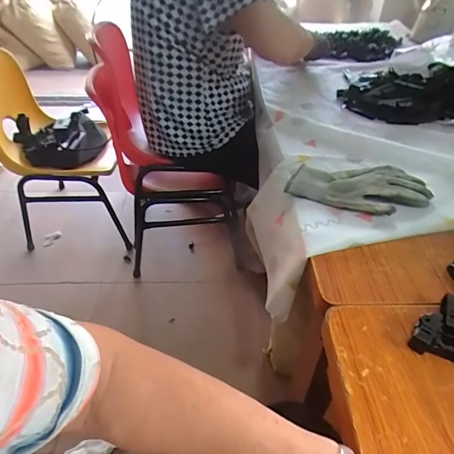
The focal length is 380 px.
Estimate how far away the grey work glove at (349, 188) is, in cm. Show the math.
Edge pixels: (284, 189), (432, 193)
True size ≈ 23.8 cm
Size in the image = √((432 - 284)² + (193 - 189)²) = 148 px
Distance from the camera = focal length × true size / size in the image = 380 × 23.8 / 148 = 61.1 cm
